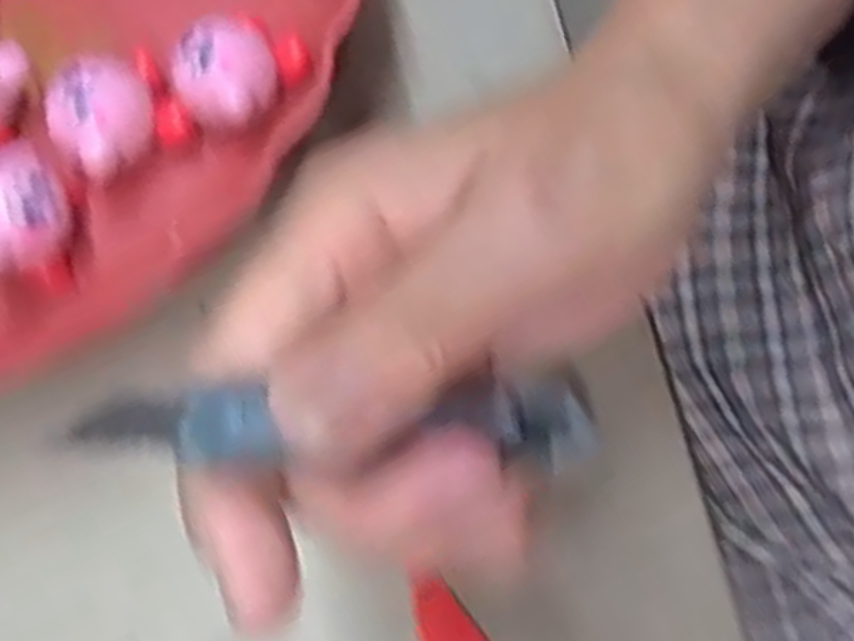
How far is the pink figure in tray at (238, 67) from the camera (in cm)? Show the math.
Endpoints: (167, 71), (308, 71)
True size ≈ 4.1 cm
Size in pixels = 308 - 167 = 141 px
Focal length ≈ 1140 px
Distance from the camera = focal length * true size / size in pixels = 1140 * 4.1 / 141 = 33.1 cm
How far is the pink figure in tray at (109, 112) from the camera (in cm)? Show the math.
Endpoints: (49, 139), (163, 82)
True size ≈ 3.6 cm
Size in pixels = sqrt((163 - 49)^2 + (139 - 82)^2) = 127 px
Distance from the camera = focal length * true size / size in pixels = 1140 * 3.6 / 127 = 32.3 cm
